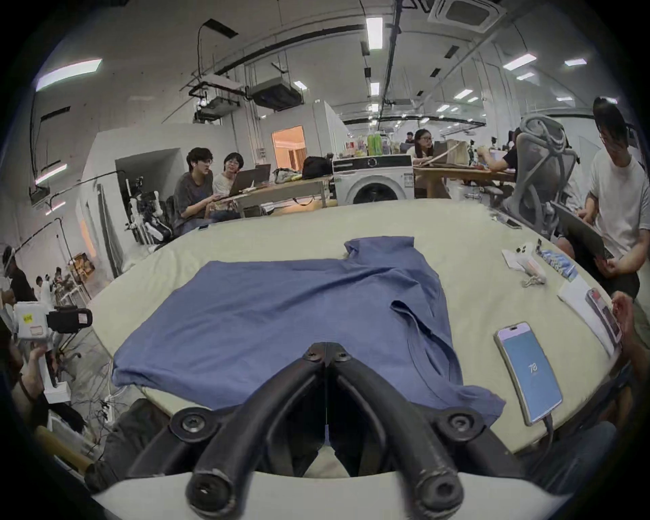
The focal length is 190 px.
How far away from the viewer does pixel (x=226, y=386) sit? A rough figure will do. 196 mm.
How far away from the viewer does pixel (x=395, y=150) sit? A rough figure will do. 1259 mm.
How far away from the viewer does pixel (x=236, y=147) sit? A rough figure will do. 5166 mm.
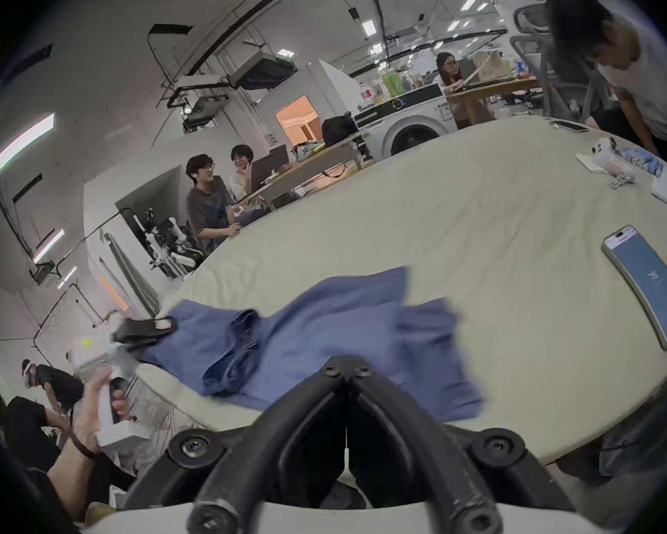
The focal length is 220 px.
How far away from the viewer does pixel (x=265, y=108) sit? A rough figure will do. 5145 mm.
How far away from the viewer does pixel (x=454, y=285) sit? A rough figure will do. 222 mm.
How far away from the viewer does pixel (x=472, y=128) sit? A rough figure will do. 758 mm.
